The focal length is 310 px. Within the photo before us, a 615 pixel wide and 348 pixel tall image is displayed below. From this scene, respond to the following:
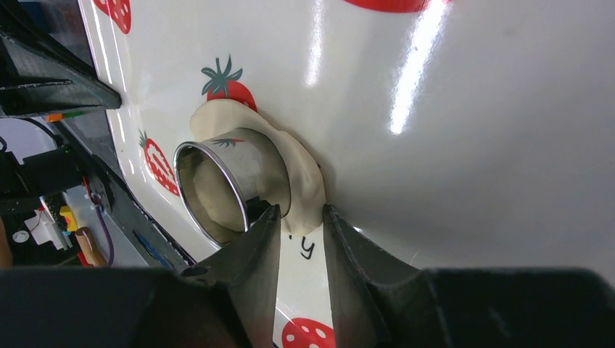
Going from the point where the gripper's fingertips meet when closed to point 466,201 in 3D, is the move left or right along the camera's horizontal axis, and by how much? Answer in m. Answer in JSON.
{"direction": "right", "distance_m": 0.055}

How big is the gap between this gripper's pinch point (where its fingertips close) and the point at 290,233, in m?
0.03

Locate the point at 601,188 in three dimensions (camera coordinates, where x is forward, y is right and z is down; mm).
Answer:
(78, 75, 3)

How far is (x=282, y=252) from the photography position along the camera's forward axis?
0.639 ft

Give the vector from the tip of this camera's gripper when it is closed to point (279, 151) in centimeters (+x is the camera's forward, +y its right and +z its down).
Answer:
(0.6, -1.2, -2.9)

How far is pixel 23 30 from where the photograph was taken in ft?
0.77

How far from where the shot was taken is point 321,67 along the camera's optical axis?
122 millimetres

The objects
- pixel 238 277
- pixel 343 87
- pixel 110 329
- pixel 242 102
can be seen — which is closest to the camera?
pixel 110 329

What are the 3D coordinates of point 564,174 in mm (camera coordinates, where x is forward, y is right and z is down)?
(82, 69, 0)

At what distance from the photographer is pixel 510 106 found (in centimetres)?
8.5

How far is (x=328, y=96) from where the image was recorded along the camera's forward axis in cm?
12.6

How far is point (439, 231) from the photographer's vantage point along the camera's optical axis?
0.377ft

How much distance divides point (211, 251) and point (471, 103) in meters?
0.24

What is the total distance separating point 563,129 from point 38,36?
1.087ft

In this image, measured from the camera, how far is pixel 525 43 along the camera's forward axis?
0.08 metres

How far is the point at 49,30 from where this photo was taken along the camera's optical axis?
1.123ft

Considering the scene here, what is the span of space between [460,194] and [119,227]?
1.718 ft

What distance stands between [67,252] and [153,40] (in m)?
1.44

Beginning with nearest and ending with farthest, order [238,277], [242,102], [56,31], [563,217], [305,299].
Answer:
1. [238,277]
2. [563,217]
3. [242,102]
4. [305,299]
5. [56,31]

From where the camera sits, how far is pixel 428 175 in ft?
0.36

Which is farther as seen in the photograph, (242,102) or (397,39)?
(242,102)

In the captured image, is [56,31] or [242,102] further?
[56,31]

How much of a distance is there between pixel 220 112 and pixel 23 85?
0.624 feet

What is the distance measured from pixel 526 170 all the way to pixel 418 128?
0.109ft

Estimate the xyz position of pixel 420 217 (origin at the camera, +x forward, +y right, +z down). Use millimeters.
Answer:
(118, 44, 16)

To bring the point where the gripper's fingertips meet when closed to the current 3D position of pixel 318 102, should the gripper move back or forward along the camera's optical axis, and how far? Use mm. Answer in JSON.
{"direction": "back", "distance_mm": 20}
